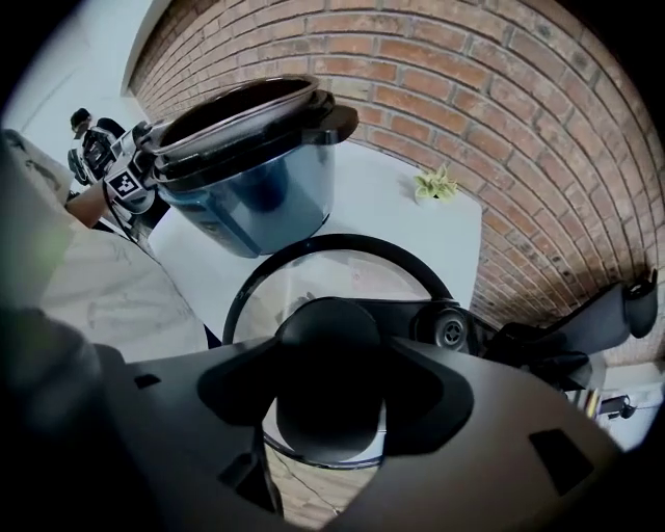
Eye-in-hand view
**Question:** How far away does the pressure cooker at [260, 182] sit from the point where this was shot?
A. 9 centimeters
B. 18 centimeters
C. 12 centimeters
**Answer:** C.

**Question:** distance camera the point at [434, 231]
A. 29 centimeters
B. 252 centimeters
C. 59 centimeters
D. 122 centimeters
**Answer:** A.

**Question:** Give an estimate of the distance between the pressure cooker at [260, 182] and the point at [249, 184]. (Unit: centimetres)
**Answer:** 1 centimeter

